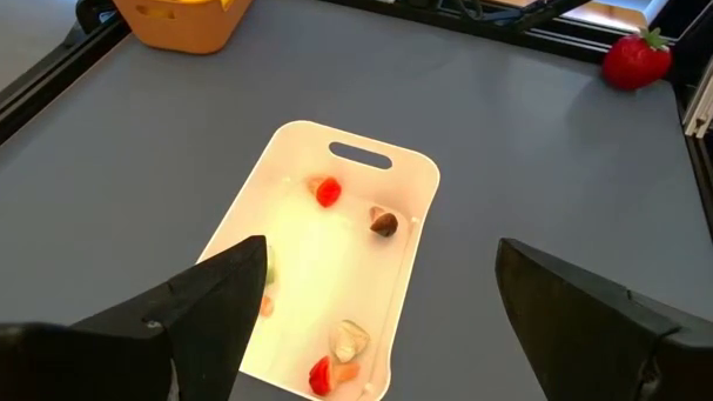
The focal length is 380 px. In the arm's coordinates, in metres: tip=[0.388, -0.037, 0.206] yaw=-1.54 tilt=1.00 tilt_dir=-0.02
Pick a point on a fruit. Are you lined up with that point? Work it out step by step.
Fruit: pixel (328, 375)
Where the gripper would land if lowered straight down: (337, 388)
Gap right in the image ≈ -0.007 m
Gap up in the image ≈ 0.007 m
Image right, in the arm's axes = (cos(yaw), sin(yaw)) = (cos(-1.54), sin(-1.54)) = (0.031, -1.000)
Image up, in the arm's axes = (-sin(yaw), cos(yaw)) = (1.000, 0.031)
Move = gap right × image right + gap up × image up = -0.007 × (0.031, -1.000) + 0.007 × (1.000, 0.031) = (0.007, 0.007) m
Target = tip + move = (0.388, -0.037) + (0.007, 0.007) = (0.395, -0.030) m
Distance to move = √(0.007² + 0.007²) = 0.010 m
Lined up (within 0.02 m)? 0.010 < 0.02, so yes
